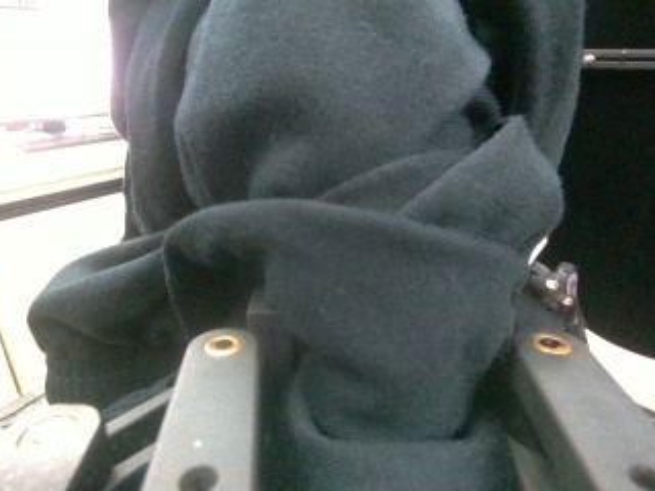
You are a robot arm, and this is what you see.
camera to the spot at pixel column 414, row 146 distance pls
6.7cm

If I'm looking through this camera, how far away is the spot at pixel column 306, row 442?
6.5cm

Range to the spot at pixel column 338, row 54?
6.7cm

